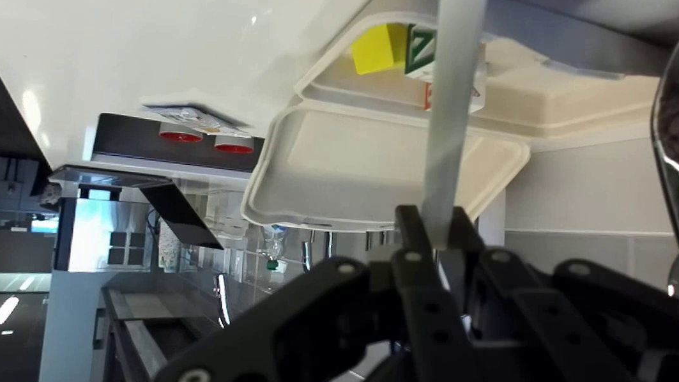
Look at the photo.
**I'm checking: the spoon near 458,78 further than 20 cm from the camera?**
No

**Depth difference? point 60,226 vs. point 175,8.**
257.3 cm

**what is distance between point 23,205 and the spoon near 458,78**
778.7 cm

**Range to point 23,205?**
653.9 cm

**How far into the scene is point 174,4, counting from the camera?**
26.7 cm

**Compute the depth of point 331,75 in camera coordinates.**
31.2 cm

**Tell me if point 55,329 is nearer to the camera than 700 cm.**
Yes

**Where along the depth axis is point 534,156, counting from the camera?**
63.4 cm

